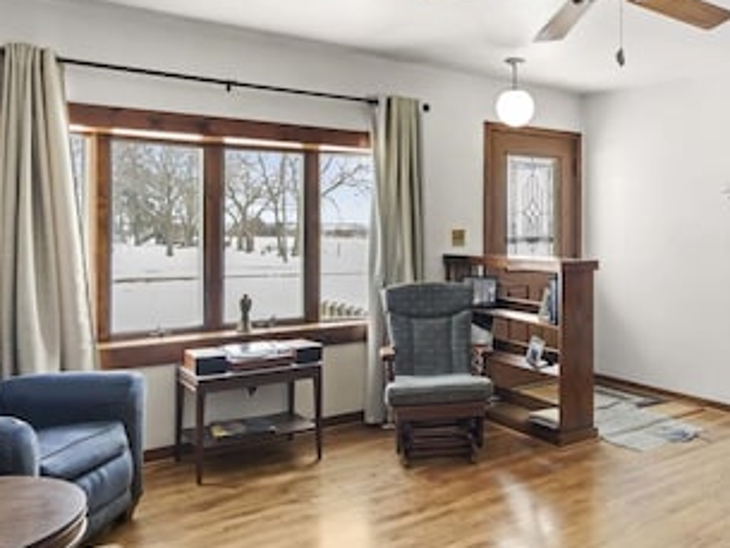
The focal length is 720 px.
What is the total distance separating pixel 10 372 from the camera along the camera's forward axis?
156 inches

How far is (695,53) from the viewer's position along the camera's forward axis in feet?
14.5

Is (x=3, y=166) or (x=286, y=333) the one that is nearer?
(x=3, y=166)

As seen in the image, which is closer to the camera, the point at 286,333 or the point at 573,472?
the point at 573,472

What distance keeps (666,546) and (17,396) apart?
9.64 ft

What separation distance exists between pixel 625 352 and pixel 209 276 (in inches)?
133

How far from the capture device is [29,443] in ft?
9.27

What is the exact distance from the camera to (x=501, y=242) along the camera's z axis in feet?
18.9

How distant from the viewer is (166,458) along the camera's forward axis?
458cm

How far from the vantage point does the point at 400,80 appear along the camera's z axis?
5.17m

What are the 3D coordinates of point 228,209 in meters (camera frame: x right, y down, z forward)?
(-0.82, -0.42, 4.81)

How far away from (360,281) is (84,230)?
1.76 m

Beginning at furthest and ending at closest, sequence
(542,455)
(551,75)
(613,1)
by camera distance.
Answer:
1. (551,75)
2. (542,455)
3. (613,1)

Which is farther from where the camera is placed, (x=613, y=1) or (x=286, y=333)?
(x=286, y=333)

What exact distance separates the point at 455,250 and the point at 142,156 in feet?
7.32

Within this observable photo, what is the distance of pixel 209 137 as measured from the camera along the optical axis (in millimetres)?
4595

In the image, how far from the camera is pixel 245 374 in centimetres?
427

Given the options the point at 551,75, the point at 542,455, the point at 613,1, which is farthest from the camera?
the point at 551,75

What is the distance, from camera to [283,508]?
376 cm

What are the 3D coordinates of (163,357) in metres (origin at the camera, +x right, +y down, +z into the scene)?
(-1.11, 0.47, 4.54)

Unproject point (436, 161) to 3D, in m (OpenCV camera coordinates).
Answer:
(0.55, -0.84, 5.37)

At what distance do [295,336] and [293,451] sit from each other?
725 millimetres

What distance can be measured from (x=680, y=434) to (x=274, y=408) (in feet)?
8.60
